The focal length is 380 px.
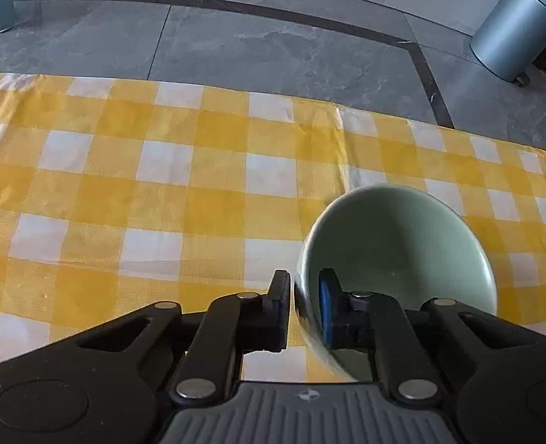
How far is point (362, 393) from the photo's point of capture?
0.061 meters

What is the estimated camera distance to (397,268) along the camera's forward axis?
179mm

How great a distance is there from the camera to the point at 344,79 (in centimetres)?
89.0

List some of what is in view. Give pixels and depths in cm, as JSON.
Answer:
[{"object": "pale green bowl", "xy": [400, 245], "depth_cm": 17.5}, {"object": "grey bin", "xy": [519, 29], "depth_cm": 96.7}, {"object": "yellow checked tablecloth", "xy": [103, 195], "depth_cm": 18.7}]

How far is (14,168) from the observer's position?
17.9 cm

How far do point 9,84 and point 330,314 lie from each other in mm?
249

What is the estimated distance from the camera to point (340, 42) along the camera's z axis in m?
0.961

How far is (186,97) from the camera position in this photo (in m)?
0.229

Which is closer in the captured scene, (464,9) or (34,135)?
(34,135)

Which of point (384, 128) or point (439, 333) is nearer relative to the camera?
point (439, 333)

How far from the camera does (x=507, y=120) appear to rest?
1022mm

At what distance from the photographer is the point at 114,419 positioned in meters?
0.053

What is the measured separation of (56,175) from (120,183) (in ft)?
0.128

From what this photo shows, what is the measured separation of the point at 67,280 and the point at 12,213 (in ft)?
0.169

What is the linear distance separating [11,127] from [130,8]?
0.852 m

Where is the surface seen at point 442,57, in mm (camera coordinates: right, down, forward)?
(556, -540, 1078)

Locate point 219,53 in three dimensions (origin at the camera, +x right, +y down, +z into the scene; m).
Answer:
(-0.134, -0.394, 0.829)

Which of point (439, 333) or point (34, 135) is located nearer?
point (439, 333)
